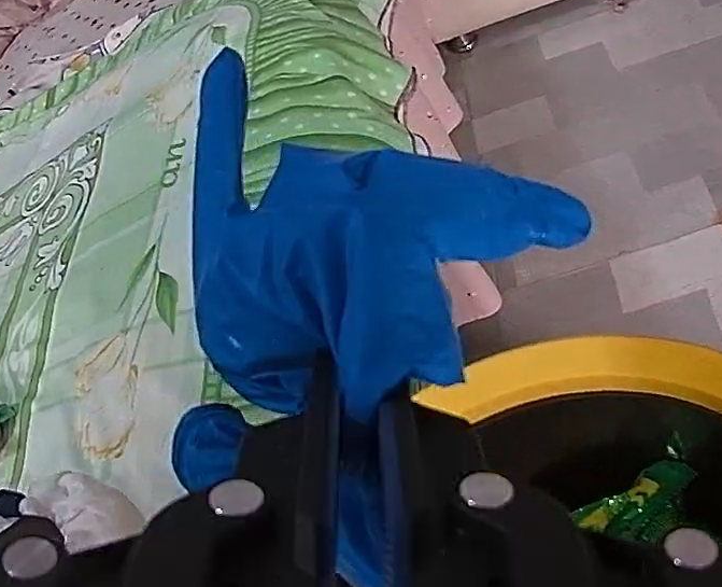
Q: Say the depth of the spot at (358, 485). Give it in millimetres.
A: It's roughly 116 millimetres from the lens.
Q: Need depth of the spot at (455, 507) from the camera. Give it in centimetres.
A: Approximately 8 centimetres.
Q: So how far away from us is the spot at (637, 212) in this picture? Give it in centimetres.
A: Somewhere near 94 centimetres.
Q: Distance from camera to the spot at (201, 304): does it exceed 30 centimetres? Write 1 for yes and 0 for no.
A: 0
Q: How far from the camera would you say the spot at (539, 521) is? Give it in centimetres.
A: Looks like 8 centimetres.
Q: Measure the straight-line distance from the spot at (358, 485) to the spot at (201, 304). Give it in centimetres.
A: Estimated: 5 centimetres.
